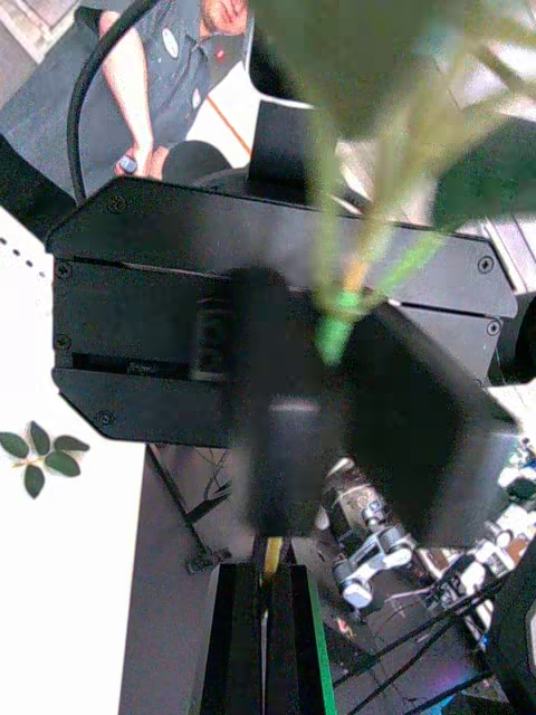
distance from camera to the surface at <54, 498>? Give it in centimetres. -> Close to 53 cm.
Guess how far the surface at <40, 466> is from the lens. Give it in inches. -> 21 in from the camera.
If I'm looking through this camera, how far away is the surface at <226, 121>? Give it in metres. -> It's 5.42 m away.
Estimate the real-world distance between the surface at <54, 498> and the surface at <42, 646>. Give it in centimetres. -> I get 17 cm.
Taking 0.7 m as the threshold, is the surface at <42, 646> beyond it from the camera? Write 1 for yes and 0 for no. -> 0
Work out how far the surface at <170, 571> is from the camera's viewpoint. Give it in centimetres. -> Looks like 182 cm.
